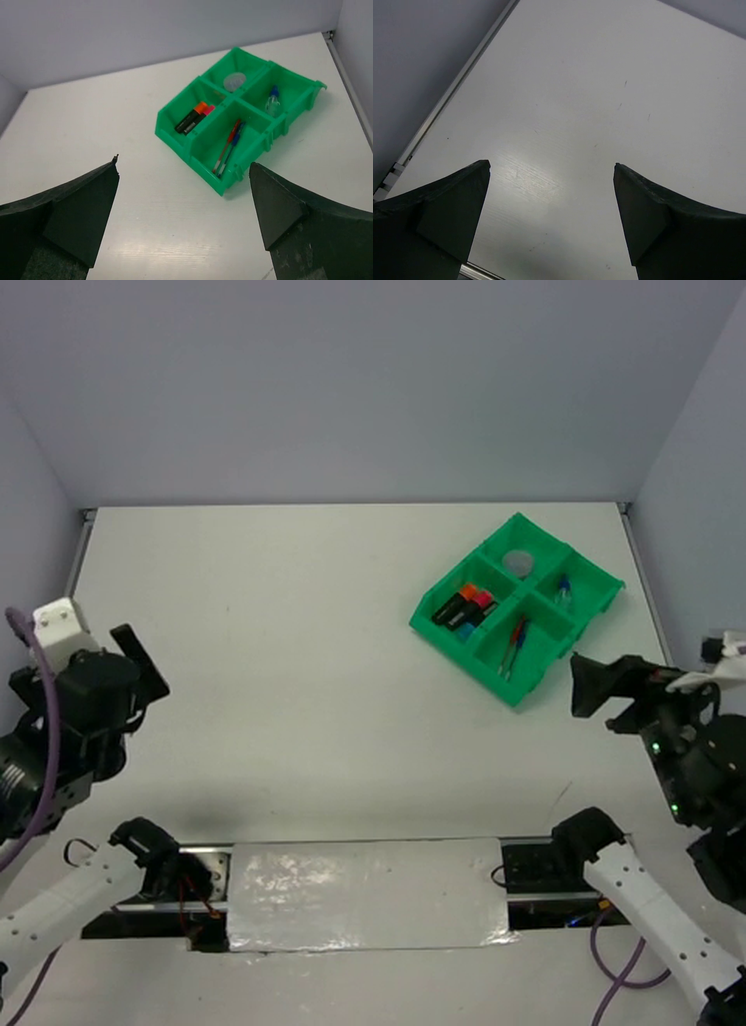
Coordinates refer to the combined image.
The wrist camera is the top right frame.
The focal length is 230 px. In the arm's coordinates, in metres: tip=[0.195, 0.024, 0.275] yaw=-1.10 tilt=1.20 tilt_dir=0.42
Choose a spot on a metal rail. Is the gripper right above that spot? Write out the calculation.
Metal rail: at (448, 96)
Where the gripper would land: (537, 197)
Gap right in the picture: about -0.182 m
Gap up in the picture: about 0.190 m
Picture right, in the arm's axes = (cos(yaw), sin(yaw)) = (cos(-1.10), sin(-1.10)) = (0.454, -0.891)
Picture up, in the arm's axes = (-sin(yaw), cos(yaw)) = (0.891, 0.454)
Move = gap right * picture right + gap up * picture up = -0.182 * (0.454, -0.891) + 0.190 * (0.891, 0.454) = (0.087, 0.248) m
New position = tip + move = (0.195, 0.024) + (0.087, 0.248) = (0.282, 0.272) m
Distance to move = sqrt(0.087^2 + 0.248^2) = 0.263 m
Lined up (within 0.02 m)? 0.263 >= 0.02, so no
